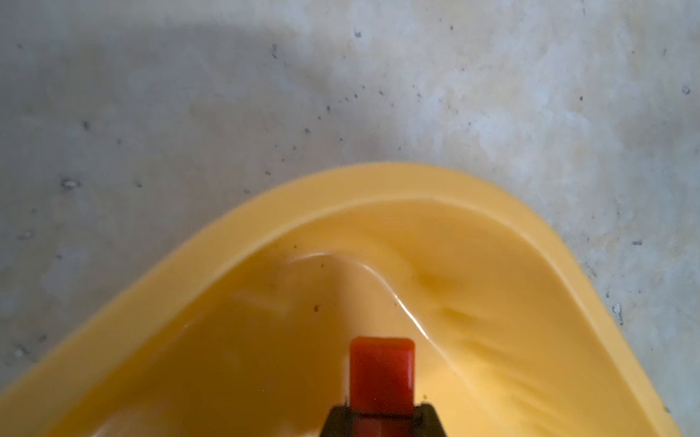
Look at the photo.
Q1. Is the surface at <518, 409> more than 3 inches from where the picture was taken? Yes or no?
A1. yes

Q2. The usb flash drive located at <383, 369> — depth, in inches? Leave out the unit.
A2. 3.1

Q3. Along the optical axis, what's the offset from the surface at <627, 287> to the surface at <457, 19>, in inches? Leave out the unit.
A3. -1.2

